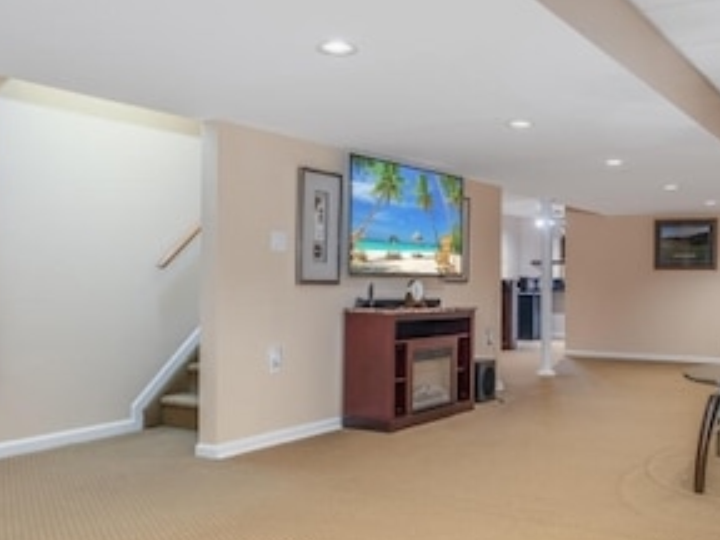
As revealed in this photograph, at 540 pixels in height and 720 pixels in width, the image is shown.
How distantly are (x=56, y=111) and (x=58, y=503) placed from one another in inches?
92.9

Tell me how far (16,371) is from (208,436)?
3.74 ft

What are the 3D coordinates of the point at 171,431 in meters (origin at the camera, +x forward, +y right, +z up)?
(5.36, -1.19, -1.03)

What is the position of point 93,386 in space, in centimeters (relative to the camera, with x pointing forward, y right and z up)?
(518, -161, -71)

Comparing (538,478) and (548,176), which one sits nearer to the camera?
(538,478)

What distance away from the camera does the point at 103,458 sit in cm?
460

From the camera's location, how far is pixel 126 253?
5.37 metres

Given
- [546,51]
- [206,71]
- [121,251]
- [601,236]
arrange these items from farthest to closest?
1. [601,236]
2. [121,251]
3. [206,71]
4. [546,51]

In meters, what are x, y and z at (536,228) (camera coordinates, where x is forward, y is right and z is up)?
(13.09, 2.97, 0.69)

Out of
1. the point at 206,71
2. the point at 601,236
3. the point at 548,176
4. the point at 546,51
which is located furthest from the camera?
the point at 601,236

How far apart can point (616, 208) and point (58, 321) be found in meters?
6.37

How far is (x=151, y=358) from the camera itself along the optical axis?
5554mm

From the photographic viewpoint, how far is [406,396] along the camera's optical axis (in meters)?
5.42

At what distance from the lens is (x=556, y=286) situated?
12778mm

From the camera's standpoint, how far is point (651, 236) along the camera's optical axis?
9.53 metres

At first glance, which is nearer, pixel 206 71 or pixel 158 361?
pixel 206 71

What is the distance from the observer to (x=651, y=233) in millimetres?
9529

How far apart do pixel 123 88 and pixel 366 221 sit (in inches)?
82.2

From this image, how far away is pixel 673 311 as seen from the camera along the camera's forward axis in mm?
9335

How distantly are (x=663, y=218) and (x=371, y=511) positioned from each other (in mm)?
7169

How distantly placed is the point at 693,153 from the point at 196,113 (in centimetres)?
320

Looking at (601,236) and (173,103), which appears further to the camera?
(601,236)

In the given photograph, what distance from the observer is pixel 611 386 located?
729cm
